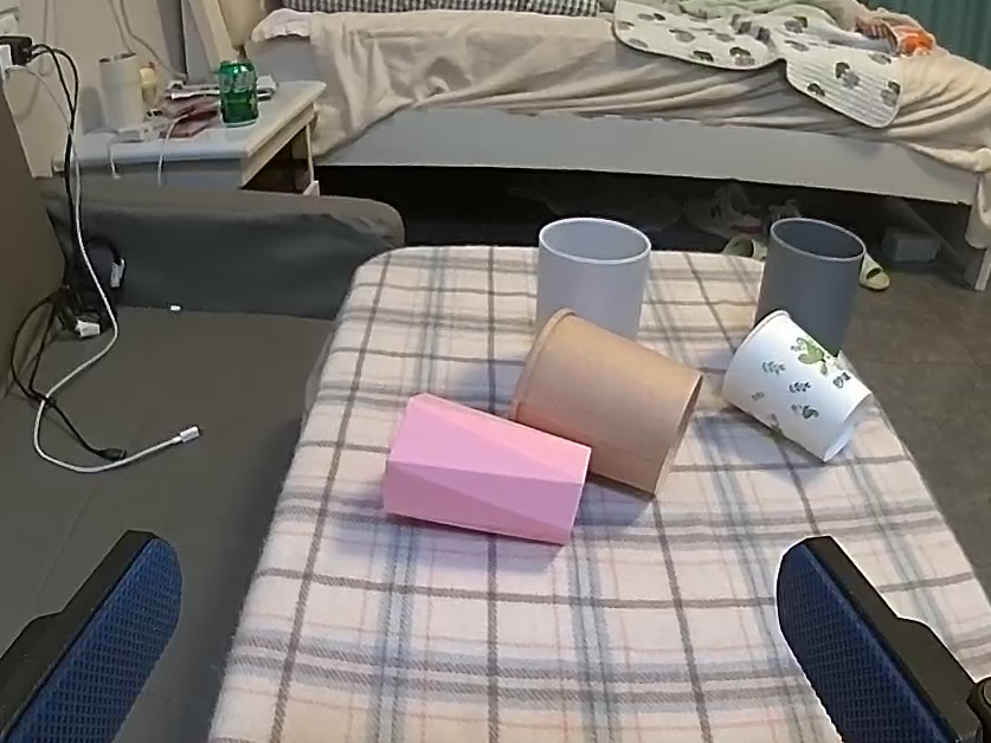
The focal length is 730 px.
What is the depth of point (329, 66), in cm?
155.3
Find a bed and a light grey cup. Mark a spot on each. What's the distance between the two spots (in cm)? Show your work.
Bed: at (619, 79), depth ~ 153.6 cm
Light grey cup: at (594, 272), depth ~ 43.4 cm
Offset across the image ~ 58.4 cm
Depth offset = 153.6 - 43.4 = 110.2 cm
Distance = sqrt(offset across the image**2 + depth offset**2) = sqrt(58.4**2 + 110.2**2) = 124.7 cm
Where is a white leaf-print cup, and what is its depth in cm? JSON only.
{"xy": [797, 383], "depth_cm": 40.9}
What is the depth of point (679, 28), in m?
1.559
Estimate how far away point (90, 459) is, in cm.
70.0
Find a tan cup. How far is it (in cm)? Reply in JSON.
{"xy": [610, 399], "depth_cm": 37.4}
